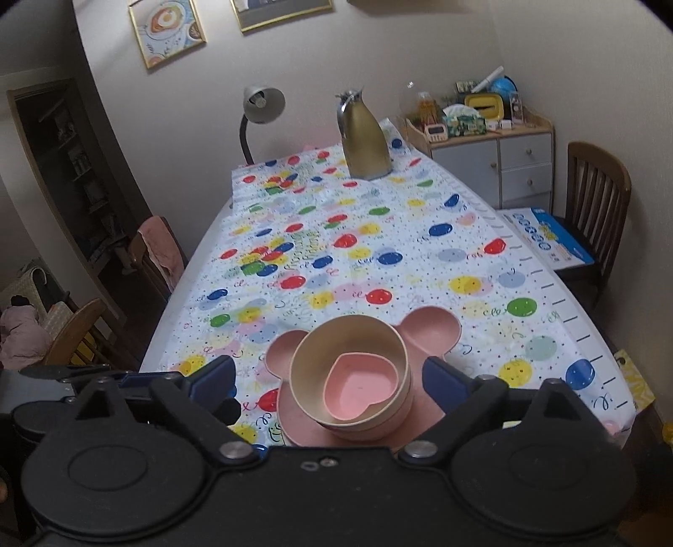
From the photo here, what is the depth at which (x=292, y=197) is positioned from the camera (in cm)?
93.8

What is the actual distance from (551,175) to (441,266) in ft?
3.35

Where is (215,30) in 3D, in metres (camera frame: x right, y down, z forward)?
(-0.475, -1.052, 0.904)

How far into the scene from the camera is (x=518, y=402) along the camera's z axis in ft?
0.25

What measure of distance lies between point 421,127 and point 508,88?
0.50 meters

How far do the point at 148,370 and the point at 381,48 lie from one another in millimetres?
1369

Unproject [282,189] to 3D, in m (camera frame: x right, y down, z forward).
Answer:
(-0.169, -0.341, 1.060)

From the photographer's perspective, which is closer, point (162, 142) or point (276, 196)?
point (276, 196)

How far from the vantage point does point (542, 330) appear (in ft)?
1.15

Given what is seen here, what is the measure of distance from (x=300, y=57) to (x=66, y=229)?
1991 millimetres

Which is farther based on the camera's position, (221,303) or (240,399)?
(221,303)

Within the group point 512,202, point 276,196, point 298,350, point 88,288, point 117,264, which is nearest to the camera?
point 298,350

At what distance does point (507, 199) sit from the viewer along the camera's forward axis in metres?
1.10

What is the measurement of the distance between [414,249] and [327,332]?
0.34m

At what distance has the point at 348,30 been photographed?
95.9 centimetres

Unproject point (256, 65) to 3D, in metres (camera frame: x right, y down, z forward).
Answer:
(-0.303, -0.905, 1.024)

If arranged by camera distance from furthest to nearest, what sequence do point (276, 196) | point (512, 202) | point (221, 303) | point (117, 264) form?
1. point (117, 264)
2. point (512, 202)
3. point (276, 196)
4. point (221, 303)

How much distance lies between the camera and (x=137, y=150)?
3.826 ft

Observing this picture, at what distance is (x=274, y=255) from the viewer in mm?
711

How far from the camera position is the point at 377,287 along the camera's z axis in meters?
0.52

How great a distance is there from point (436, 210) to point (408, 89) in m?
0.74

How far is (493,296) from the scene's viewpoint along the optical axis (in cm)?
42.9

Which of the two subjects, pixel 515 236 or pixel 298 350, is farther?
pixel 515 236
